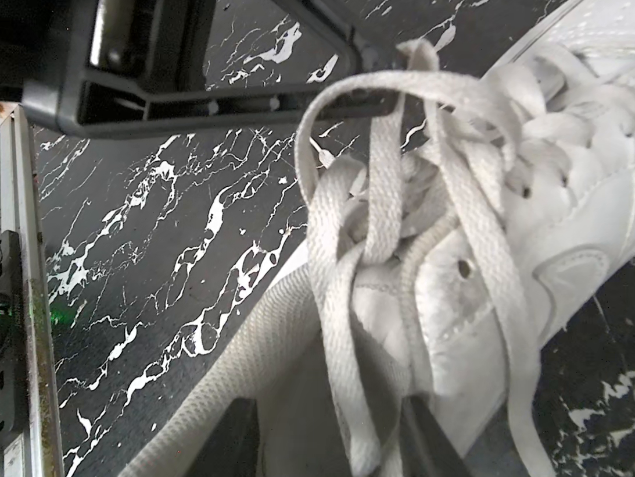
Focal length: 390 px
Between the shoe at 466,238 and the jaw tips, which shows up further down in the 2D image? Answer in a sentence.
The jaw tips are further down in the 2D image.

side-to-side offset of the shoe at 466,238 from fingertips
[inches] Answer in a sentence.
Lining my fingers up with the shoe at 466,238 takes a sideways move of 1.3in right.

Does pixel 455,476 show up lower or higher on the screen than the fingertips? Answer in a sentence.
Pixel 455,476 is lower in the photo.

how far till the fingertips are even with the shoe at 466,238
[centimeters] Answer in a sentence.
The along-axis distance from the fingertips to the shoe at 466,238 works out to 1.7cm.

